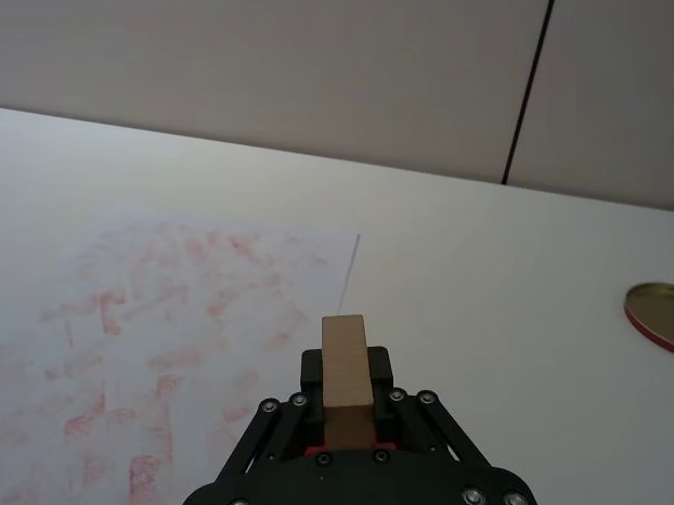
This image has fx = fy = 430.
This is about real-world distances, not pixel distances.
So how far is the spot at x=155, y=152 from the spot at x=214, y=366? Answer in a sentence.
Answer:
It's about 12 inches.
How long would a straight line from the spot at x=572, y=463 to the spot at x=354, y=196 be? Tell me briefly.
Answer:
Around 10 inches, point to point.
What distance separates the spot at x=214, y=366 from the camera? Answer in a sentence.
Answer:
I'd say 9 inches.
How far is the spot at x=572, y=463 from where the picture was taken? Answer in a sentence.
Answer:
I'd say 8 inches.
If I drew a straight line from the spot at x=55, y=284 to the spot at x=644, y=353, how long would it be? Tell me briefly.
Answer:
Roughly 14 inches.
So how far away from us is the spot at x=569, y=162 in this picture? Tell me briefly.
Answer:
Approximately 15 inches.
